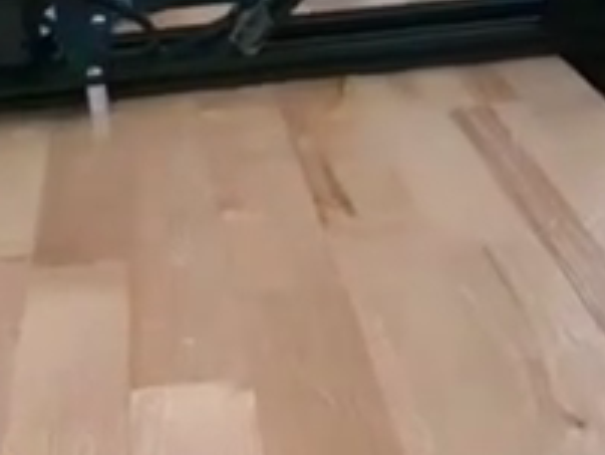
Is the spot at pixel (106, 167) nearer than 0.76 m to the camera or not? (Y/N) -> Y
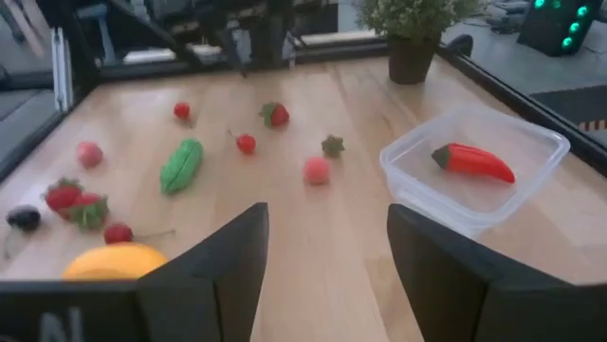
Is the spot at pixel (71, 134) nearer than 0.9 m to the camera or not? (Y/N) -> Y
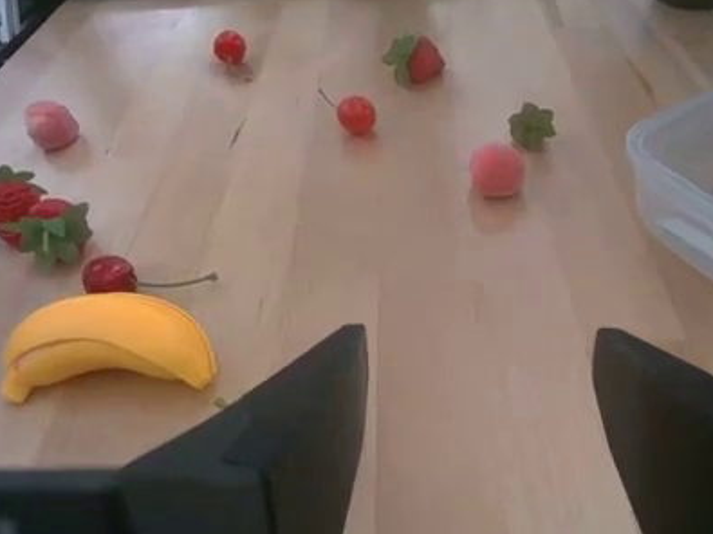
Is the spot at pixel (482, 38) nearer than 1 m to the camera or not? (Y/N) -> Y
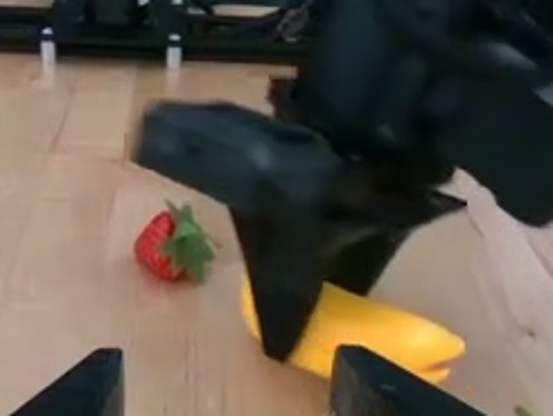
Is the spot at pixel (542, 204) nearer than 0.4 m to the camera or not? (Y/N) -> Y
